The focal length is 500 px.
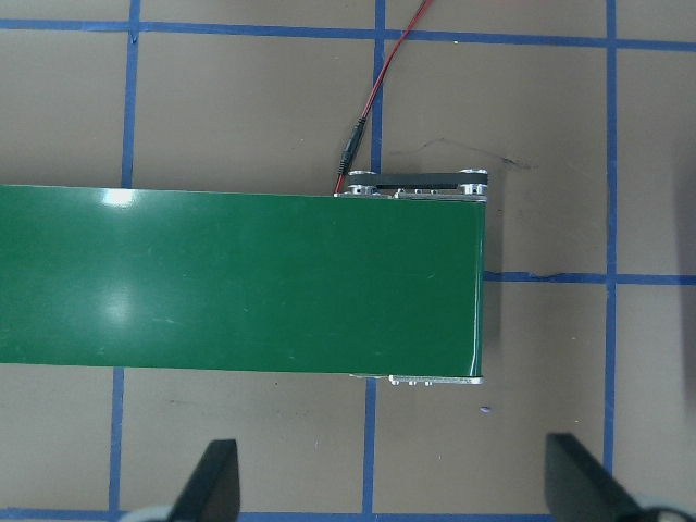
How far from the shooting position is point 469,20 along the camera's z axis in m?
0.51

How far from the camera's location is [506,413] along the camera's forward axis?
0.50 meters

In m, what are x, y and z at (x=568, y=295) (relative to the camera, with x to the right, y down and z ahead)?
(0.217, 0.035, 0.506)

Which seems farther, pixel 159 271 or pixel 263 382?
pixel 263 382

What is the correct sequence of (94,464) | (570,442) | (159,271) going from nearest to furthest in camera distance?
(570,442), (159,271), (94,464)

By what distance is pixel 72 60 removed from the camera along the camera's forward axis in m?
0.49

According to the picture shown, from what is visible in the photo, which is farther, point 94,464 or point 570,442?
point 94,464

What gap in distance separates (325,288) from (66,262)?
0.713 feet

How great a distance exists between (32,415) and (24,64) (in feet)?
1.13

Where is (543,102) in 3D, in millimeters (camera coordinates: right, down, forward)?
(193, -160, 509)

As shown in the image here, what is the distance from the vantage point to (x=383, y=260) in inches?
16.84

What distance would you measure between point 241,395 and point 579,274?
357mm

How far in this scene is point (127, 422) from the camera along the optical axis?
0.49m

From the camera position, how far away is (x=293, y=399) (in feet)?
1.62

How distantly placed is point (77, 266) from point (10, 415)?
0.19m

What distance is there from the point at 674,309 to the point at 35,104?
670 mm

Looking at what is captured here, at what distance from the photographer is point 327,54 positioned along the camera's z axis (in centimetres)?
50.2

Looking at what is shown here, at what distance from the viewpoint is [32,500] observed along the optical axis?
0.48 m

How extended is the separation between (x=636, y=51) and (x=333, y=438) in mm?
498

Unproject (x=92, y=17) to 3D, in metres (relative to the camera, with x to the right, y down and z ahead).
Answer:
(-0.257, -0.240, 0.495)

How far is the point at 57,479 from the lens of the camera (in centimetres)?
48.4

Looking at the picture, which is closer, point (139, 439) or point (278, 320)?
point (278, 320)

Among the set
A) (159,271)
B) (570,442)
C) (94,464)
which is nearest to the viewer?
(570,442)
